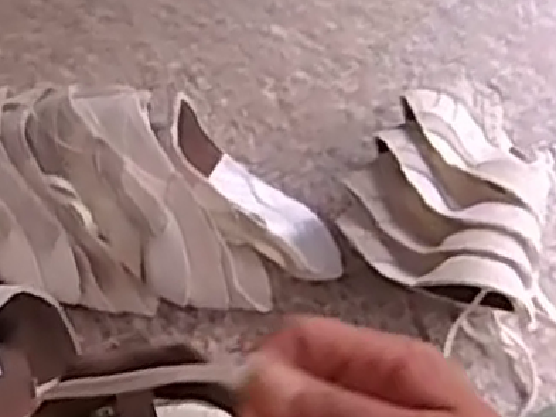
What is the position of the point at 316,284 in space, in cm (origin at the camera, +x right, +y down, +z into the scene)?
(3.5, 7.2, 97.9)

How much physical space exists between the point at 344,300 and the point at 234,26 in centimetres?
35.1

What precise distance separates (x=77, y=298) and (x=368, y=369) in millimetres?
560

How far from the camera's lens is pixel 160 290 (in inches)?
33.63

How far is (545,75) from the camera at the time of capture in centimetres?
117.1

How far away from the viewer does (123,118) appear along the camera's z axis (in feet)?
2.828

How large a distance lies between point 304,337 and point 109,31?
2.671 feet

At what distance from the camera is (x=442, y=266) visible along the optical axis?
809 millimetres

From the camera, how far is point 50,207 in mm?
849

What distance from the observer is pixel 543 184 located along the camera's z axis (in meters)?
0.964

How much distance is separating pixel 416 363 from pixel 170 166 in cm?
52.9

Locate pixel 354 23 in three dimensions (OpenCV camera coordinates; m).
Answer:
(0.087, -0.213, 1.174)

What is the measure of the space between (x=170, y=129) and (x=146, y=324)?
0.185 metres

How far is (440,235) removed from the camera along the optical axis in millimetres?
858

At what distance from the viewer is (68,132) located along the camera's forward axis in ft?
2.793

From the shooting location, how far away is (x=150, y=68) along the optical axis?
1096mm

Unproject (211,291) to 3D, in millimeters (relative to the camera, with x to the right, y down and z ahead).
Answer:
(-58, 71, 875)
